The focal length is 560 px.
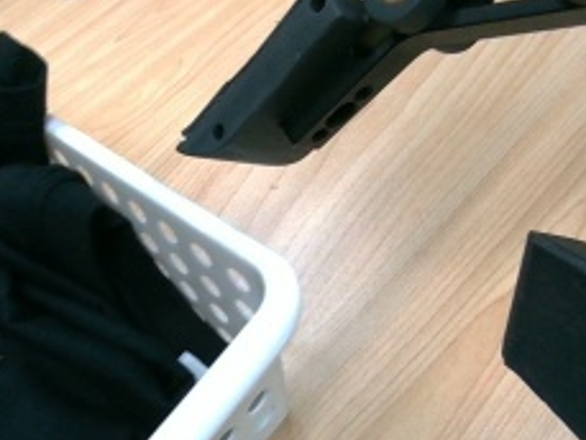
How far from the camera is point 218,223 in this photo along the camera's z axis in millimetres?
151

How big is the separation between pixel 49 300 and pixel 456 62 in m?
0.24

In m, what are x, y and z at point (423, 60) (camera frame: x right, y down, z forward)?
(0.069, -0.086, 0.321)

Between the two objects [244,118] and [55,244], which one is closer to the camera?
[244,118]

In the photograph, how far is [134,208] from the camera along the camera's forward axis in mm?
175

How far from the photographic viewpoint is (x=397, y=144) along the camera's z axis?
0.923 ft

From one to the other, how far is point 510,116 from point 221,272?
185 millimetres

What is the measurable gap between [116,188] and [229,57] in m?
0.20

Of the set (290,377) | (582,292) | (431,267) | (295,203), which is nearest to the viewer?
(582,292)

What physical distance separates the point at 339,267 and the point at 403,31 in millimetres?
163

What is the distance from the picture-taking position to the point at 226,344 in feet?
0.64

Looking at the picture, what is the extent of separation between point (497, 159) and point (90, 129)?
22.0 centimetres

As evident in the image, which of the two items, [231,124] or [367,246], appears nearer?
[231,124]

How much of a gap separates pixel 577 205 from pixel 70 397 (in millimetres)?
210

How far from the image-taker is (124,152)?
0.30 meters

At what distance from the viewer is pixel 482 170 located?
10.39 inches

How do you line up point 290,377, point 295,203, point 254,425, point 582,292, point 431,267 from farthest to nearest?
point 295,203 → point 431,267 → point 290,377 → point 254,425 → point 582,292

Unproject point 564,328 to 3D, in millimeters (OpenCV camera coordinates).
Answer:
(38, 16, 85)

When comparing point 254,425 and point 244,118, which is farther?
point 254,425

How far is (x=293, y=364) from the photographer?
21.3 cm

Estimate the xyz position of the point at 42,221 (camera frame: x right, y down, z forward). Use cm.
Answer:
(-8.2, 0.0, 17.2)

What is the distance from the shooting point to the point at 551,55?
1.012ft

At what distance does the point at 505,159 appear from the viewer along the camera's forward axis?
0.27 metres
